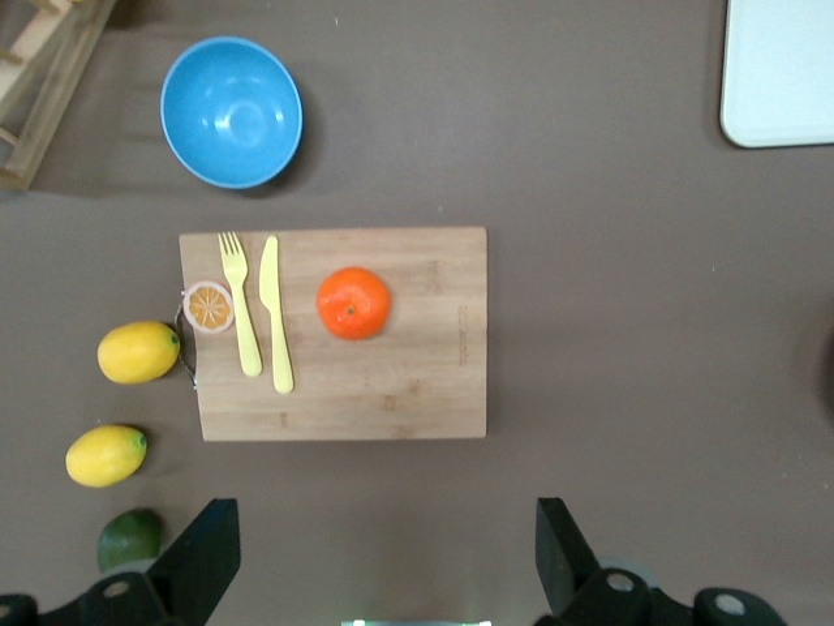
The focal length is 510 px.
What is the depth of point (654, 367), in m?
0.57
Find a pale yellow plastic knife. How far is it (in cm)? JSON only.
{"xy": [270, 283], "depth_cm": 54.4}
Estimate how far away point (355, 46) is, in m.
0.51
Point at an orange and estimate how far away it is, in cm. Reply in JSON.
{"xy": [352, 299], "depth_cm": 49.4}
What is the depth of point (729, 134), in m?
0.52
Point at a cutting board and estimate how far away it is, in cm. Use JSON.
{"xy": [412, 381], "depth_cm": 56.7}
